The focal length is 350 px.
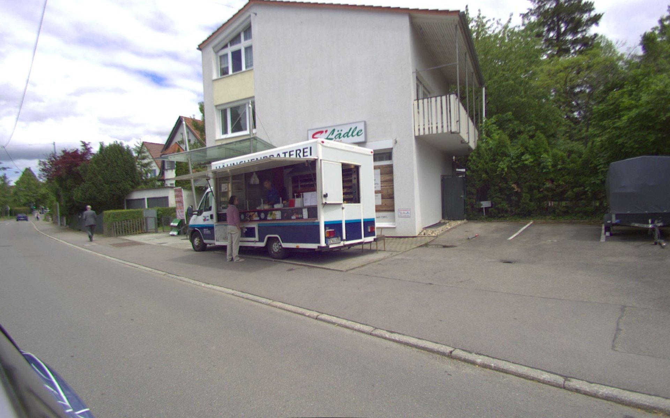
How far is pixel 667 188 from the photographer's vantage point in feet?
27.4

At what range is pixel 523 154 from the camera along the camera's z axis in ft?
45.9

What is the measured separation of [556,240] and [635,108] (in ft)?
18.3

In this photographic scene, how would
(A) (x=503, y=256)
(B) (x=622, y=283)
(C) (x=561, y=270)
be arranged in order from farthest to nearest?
(A) (x=503, y=256) → (C) (x=561, y=270) → (B) (x=622, y=283)

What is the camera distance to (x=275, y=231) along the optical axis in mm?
8559

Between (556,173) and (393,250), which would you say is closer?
(393,250)

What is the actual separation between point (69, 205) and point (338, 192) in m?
26.2

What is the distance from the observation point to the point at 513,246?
9520 millimetres

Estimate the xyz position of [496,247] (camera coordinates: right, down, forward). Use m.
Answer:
(4.64, 1.08, 9.69)

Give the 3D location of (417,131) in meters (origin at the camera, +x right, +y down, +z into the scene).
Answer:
(3.08, -2.59, 12.17)

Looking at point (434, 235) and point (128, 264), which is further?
point (434, 235)

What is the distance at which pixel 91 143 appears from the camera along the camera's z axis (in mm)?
25929

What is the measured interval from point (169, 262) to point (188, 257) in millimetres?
759

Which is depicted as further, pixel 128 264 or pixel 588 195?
pixel 588 195

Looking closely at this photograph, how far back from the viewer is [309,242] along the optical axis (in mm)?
7874

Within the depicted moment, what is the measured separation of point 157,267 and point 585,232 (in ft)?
41.6

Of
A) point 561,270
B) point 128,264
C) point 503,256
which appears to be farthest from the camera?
point 128,264

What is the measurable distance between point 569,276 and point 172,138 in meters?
37.7

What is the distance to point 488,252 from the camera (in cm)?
907

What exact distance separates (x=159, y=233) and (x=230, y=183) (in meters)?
11.1

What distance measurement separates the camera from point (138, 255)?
1170 centimetres

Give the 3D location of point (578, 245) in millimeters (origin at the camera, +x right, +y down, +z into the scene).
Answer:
(6465, 944, 9052)

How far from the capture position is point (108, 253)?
12.7 m
